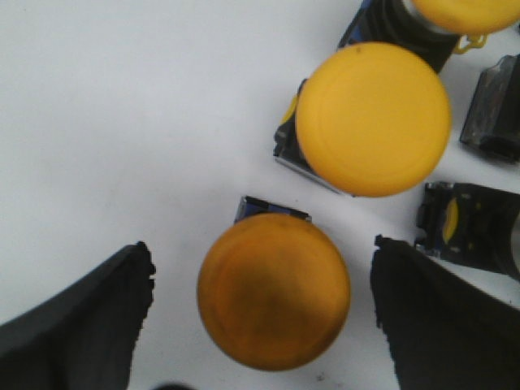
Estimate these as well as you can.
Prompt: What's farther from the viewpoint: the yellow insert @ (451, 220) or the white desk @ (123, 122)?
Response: white desk

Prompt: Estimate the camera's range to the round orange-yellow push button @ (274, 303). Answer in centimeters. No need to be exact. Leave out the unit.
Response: 10

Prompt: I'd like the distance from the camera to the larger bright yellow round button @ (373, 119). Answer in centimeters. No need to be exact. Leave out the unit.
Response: 10

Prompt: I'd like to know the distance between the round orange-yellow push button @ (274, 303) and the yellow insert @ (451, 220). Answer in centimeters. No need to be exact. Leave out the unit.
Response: 8

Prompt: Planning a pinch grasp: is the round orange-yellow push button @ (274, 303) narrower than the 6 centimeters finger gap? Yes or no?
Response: Yes

